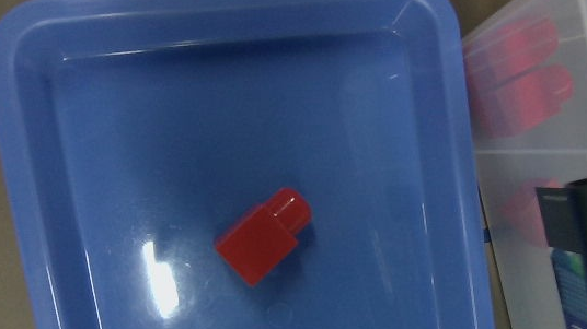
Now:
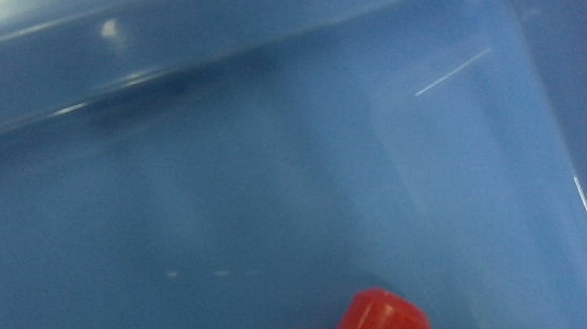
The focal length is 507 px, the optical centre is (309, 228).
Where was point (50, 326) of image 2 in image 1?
[115, 166]
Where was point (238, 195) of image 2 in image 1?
[228, 118]
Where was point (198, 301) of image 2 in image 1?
[195, 171]
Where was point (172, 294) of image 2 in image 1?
[182, 164]
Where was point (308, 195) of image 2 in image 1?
[268, 126]
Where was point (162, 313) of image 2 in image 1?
[175, 173]
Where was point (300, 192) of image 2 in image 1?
[264, 124]
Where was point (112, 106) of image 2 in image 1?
[169, 53]
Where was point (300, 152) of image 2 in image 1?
[268, 101]
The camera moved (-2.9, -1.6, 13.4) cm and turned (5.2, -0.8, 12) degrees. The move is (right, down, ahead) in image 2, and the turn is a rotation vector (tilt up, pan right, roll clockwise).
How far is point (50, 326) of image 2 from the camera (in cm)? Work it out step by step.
Match in image 1: (115, 166)
Lens distortion: small
Corrected for the turn = (115, 166) rotated by (-5.2, 0.8, -12) degrees = (120, 253)
Shift in y = 253 - 326 = -73 px
Pixels from centre = 253 - 228 = 25 px
Depth = (focal length · move down - pixels from centre · move ahead) / shift = (507 · (-1.6) - 25 · 13.4) / (-73) = (-811.2 - 335) / (-73) = -1146.2 / (-73) = 15.7 cm
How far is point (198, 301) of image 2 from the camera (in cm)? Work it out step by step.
Match in image 1: (195, 171)
Lens distortion: small
Corrected for the turn = (195, 171) rotated by (-5.2, 0.8, -12) degrees = (198, 241)
Shift in y = 241 - 301 = -60 px
Pixels from centre = 241 - 228 = 13 px
Depth = (focal length · move down - pixels from centre · move ahead) / shift = (507 · (-1.6) - 13 · 13.4) / (-60) = (-811.2 - 174.2) / (-60) = -985.4 / (-60) = 16.4 cm
